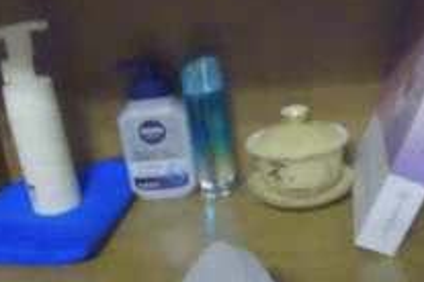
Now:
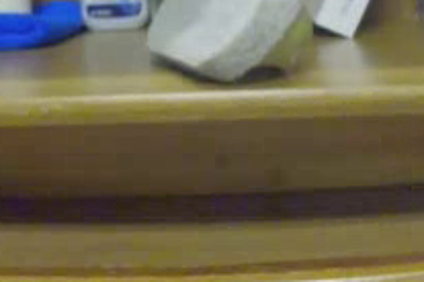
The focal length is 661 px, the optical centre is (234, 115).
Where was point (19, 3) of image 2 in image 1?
[64, 191]
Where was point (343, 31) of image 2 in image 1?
[385, 251]
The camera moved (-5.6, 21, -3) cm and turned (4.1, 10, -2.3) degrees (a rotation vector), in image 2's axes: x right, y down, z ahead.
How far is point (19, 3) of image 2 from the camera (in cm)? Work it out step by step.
Same point in image 1: (64, 191)
Lens distortion: too large to triangulate
Depth ≈ 54.1 cm
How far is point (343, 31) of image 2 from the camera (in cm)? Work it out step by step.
Same point in image 1: (385, 251)
Lens distortion: too large to triangulate
Depth ≈ 47.4 cm
